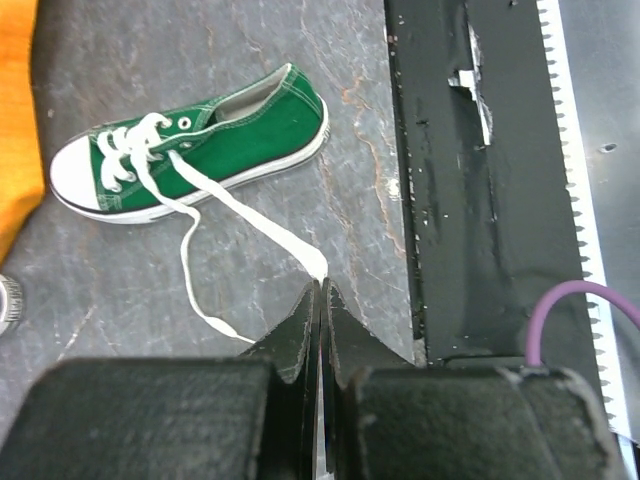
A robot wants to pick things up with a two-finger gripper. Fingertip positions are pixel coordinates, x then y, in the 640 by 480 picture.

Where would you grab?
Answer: [[544, 272], [567, 313]]

